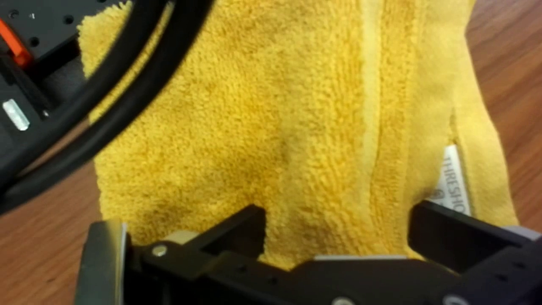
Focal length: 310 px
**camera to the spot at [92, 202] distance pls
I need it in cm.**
14.2

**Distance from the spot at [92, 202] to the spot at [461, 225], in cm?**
15.2

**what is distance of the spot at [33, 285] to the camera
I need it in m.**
0.133

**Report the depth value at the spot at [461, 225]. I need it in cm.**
11.0

